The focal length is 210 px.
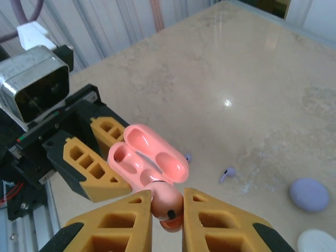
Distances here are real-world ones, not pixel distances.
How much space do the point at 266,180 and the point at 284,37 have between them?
1.361ft

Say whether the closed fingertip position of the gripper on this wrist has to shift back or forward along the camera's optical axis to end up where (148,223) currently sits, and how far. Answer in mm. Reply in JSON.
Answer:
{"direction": "back", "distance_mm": 29}

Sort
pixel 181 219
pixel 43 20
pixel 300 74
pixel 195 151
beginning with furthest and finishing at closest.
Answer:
pixel 43 20 → pixel 300 74 → pixel 195 151 → pixel 181 219

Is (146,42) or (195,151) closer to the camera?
(195,151)

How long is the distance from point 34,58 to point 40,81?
16 millimetres

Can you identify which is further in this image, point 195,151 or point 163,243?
point 195,151

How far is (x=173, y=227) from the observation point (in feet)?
0.304

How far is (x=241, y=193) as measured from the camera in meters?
0.342

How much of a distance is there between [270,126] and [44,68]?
1.291ft

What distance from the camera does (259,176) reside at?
0.352 meters

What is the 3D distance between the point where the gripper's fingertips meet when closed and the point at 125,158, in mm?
81

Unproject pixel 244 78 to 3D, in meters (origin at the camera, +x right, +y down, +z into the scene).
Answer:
(0.186, -0.110, 0.491)

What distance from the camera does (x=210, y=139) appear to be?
411 millimetres

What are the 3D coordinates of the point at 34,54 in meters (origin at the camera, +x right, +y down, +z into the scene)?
(-0.087, -0.046, 0.135)

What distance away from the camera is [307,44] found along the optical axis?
52.0 cm

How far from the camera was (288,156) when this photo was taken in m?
0.363

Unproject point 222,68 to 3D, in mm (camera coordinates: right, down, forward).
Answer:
(141, -143, 524)

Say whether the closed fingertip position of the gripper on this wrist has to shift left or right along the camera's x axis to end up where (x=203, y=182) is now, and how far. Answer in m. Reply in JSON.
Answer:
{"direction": "right", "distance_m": 0.064}

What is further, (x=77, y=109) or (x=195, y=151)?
(x=195, y=151)

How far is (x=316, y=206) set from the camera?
11.59 inches

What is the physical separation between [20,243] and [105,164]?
32.9 centimetres

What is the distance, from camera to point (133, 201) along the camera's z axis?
0.263 feet

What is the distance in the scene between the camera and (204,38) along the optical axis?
612 millimetres

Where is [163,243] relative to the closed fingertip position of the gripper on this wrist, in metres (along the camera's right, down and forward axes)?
(-0.006, 0.151, 0.225)

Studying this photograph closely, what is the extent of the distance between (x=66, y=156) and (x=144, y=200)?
4.29 inches

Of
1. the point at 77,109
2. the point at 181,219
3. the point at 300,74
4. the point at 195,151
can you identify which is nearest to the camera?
the point at 181,219

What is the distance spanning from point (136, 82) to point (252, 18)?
410 mm
